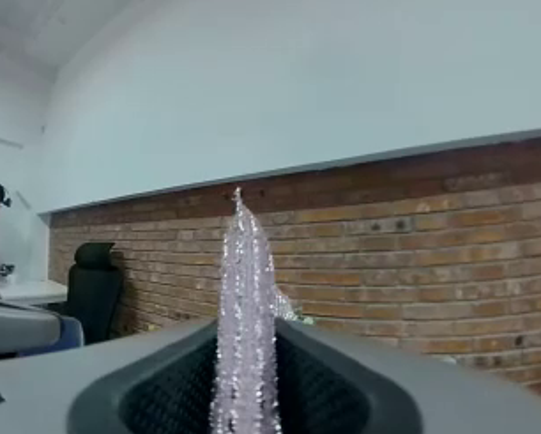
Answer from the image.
Between the surface at (106, 211) and the surface at (149, 367), the one that lies farther from the camera is the surface at (106, 211).
The estimated depth of the surface at (419, 241) from the camera is 0.85 metres.
Looking at the surface at (6, 178) and the surface at (76, 296), the camera sits closer to the surface at (76, 296).
In this image, the depth of the surface at (30, 179) is roughly 2.19 metres.
The z-distance from the camera to the surface at (114, 107) is 1.55 metres.
